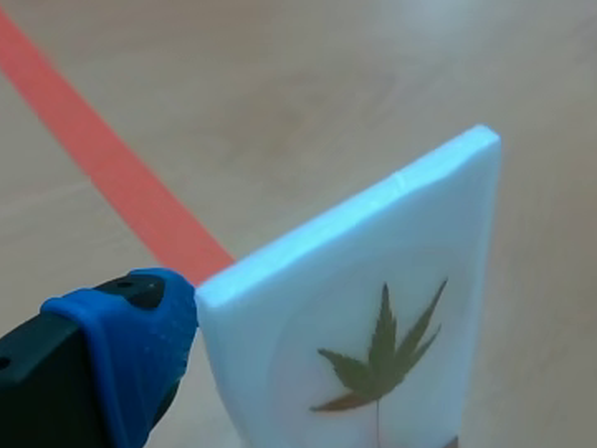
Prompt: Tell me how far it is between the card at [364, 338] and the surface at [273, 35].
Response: About 21.1cm apart.

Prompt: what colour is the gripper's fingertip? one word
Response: Blue

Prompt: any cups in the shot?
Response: No, there's no cup in view.

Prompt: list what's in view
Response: A pale flat slab with a leaf on it, a gripper finger, and a red stripe on a tan surface.

